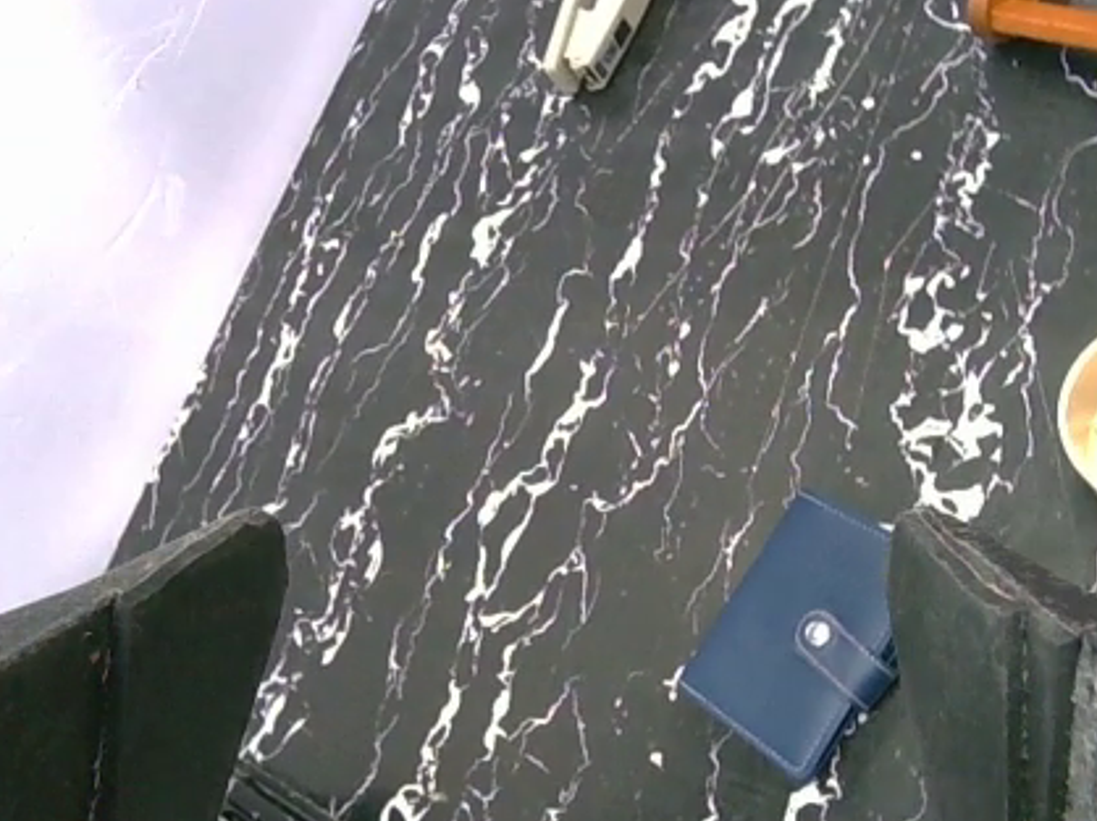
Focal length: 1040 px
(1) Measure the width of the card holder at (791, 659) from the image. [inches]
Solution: The card holder at (791, 659): about 3.0 in.
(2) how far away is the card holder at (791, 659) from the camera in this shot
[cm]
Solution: Estimated at 42.6 cm.
